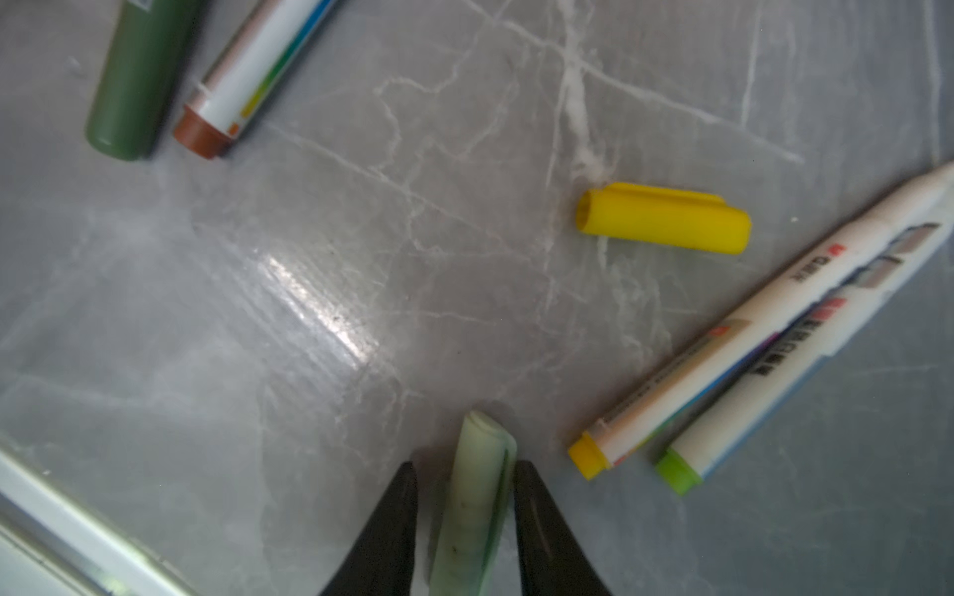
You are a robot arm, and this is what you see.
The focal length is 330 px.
My fingers reach the yellow cap at (631,212) once I move 4.2 cm right, 6.6 cm up and 2.0 cm forward.
To land the fingertips on the brown cap at (203,139), translate the gripper 5.9 cm left, 8.2 cm up and 2.2 cm forward.
